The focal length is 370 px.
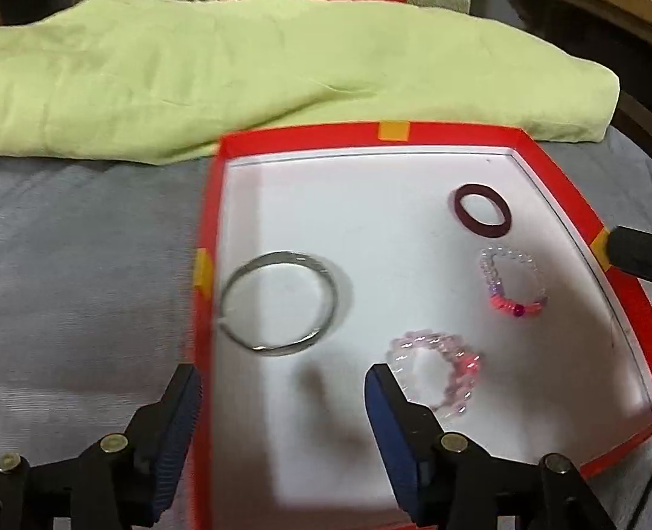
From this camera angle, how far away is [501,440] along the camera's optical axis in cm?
14.9

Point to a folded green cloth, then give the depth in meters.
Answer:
(221,75), 0.277 meters

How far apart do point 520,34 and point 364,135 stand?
11.51 inches

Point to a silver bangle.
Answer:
(278, 304)

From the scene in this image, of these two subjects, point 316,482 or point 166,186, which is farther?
point 166,186

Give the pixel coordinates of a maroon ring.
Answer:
[482, 213]

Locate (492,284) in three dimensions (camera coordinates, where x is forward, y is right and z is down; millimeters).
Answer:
(207, 101, 11)

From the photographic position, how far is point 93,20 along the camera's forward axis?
34.6 cm

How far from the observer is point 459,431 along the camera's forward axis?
153 mm

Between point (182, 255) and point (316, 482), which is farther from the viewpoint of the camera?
point (182, 255)

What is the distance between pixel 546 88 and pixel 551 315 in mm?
275

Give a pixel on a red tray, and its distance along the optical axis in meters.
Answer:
(206, 226), 0.203 meters

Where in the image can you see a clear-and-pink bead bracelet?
(514, 283)

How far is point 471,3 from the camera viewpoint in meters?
0.745

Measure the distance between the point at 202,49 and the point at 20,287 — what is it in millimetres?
253

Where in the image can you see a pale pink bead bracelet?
(438, 373)

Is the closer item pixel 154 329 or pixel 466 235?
pixel 154 329

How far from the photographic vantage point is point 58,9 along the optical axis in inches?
22.09

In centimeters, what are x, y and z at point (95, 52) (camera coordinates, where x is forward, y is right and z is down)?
(25.9, -21.1, -20.7)

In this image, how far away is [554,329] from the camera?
0.190m

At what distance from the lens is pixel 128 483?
0.204 ft

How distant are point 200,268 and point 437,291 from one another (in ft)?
0.424

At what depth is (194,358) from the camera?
0.147m
